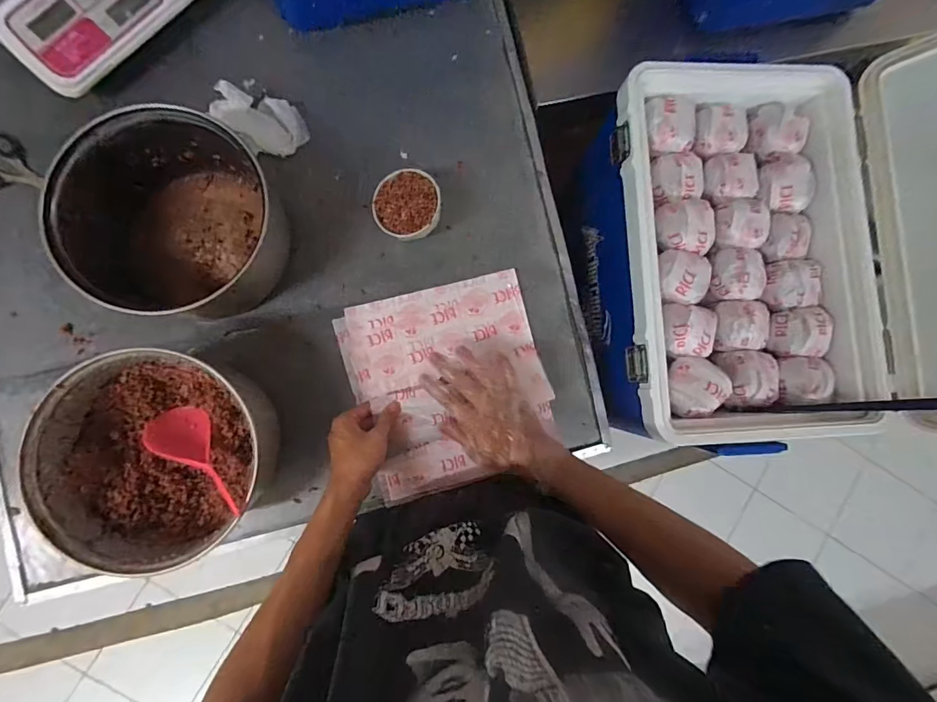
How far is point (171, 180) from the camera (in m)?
0.488
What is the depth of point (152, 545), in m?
0.465
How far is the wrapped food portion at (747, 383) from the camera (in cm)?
61.3
